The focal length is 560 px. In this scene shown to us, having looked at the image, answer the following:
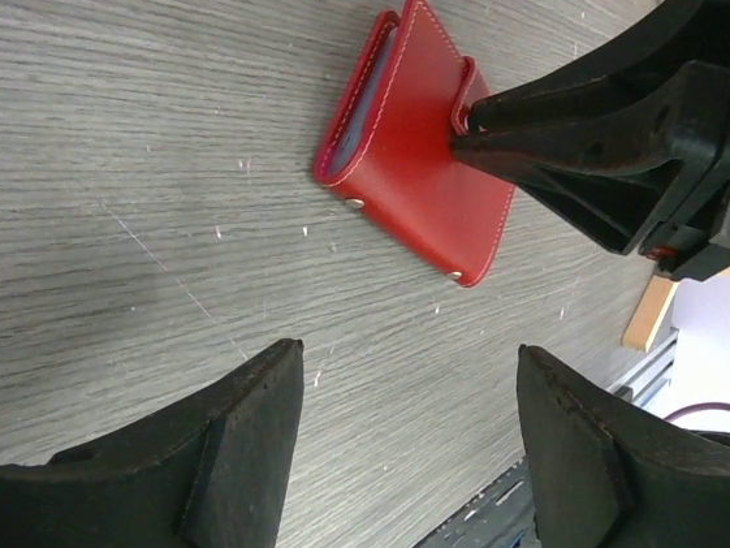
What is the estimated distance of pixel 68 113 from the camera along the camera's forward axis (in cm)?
14.0

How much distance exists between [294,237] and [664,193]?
11.7cm

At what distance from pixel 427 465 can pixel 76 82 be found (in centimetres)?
23.0

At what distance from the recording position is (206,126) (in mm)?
166

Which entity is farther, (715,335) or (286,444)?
(715,335)

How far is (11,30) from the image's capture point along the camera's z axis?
129 mm

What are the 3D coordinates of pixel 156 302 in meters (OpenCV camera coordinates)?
(-0.058, 0.008, 0.164)

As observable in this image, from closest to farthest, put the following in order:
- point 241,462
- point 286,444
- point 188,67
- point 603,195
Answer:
1. point 241,462
2. point 286,444
3. point 188,67
4. point 603,195

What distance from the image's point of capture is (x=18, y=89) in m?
0.132

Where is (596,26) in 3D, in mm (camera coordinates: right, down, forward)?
(149, -159, 351)

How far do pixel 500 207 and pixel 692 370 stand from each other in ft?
1.880

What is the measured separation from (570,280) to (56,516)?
379 millimetres

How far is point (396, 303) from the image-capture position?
0.804 ft

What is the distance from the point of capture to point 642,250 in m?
0.190

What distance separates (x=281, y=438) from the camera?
0.127 meters

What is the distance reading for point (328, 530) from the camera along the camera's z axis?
237 millimetres

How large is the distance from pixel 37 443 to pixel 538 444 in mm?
123

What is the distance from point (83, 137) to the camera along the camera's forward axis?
144mm

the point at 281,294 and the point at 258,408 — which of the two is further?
the point at 281,294

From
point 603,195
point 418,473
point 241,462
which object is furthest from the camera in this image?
point 418,473

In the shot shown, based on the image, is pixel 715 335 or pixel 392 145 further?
pixel 715 335

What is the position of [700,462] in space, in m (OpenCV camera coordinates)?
(0.042, 0.024, 0.065)

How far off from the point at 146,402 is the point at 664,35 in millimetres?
177
